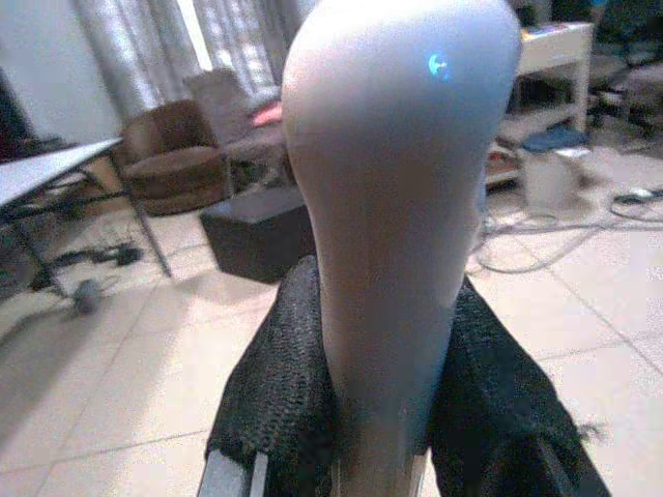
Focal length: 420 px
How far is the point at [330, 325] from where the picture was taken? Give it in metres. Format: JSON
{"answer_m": 0.060}
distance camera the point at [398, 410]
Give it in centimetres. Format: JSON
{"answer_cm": 6.4}
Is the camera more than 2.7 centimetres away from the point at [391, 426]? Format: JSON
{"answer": true}
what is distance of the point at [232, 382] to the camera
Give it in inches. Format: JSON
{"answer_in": 2.9}
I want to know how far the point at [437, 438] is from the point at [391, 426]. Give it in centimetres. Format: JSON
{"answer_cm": 1.1}
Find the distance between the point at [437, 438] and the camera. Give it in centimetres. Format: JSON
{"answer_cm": 7.1}
